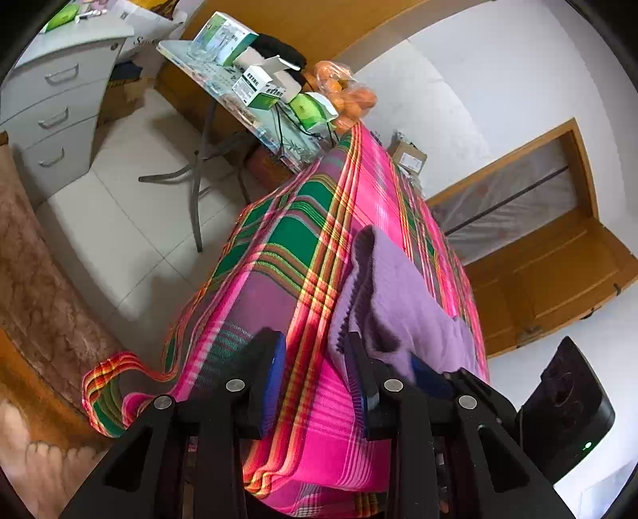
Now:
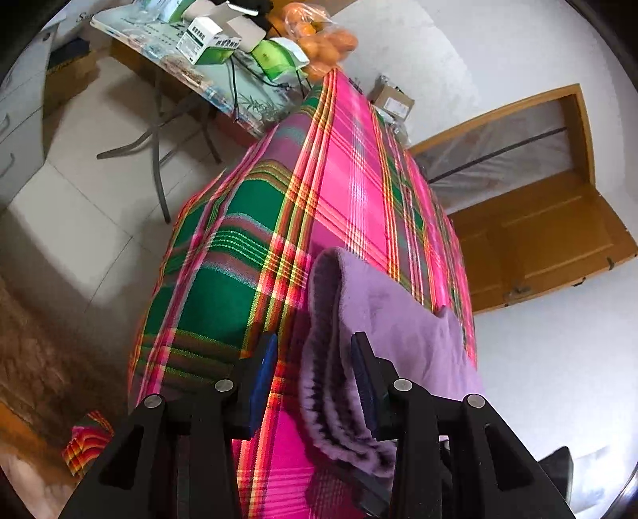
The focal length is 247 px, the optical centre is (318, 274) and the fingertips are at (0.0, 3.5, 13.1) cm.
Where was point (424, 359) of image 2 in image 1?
[441, 344]
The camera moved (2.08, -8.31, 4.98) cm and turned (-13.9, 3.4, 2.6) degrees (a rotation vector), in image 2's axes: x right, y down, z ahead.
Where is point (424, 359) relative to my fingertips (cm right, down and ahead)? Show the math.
Same point in image 1: (441, 344)
Lens distortion: significant, but it mostly cancels in the depth
Without the rotation = (441, 344) rotated by (13.9, -3.4, -2.6) degrees = (421, 276)
Parallax in y = 276 - 359 = -83 px
Pixels from centre = 276 - 274 = 2 px
Depth = (focal length * move down - pixels from centre * move ahead) / parallax = (247 * (-8.31) - 2 * 4.98) / (-83) = (-2052.57 - 9.96) / (-83) = -2062.53 / (-83) = 24.8 cm
Right of the camera ~ 11.9 cm
Down from the camera ~ 9.5 cm
Offset = (right, down, depth) - fingertips = (11.9, 9.5, 24.8) - (0.0, 3.5, 13.1) = (11.9, 6.0, 11.7) cm
Between the fingers? no
